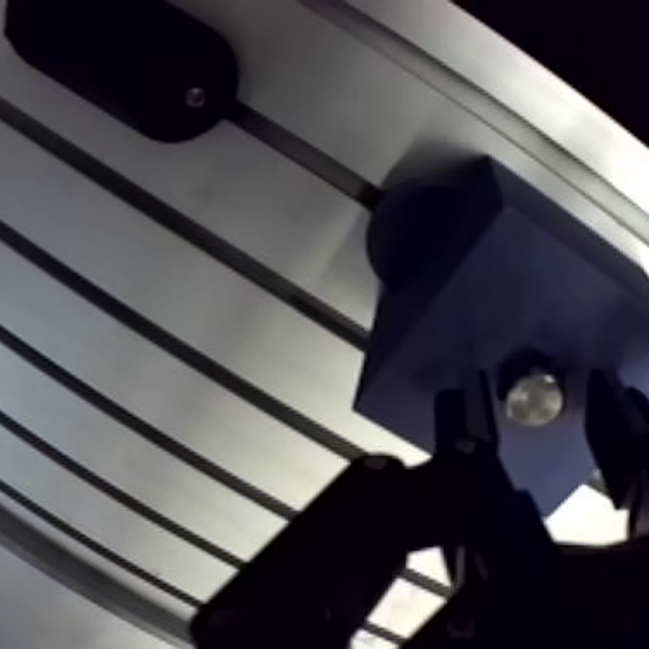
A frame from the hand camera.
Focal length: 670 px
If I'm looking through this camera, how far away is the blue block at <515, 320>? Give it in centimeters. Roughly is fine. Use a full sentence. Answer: In camera coordinates, the blue block at <515, 320> has a depth of 18 centimeters.
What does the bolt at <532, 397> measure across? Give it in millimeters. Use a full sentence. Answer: In reality, the bolt at <532, 397> is 17 millimeters wide.
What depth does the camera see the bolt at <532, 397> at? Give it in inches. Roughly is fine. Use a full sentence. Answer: Relative to the camera, the bolt at <532, 397> sits at a depth of 7 inches.
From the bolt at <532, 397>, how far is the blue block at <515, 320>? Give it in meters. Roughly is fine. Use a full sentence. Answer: Between the bolt at <532, 397> and the blue block at <515, 320>, the distance is 0.02 meters.
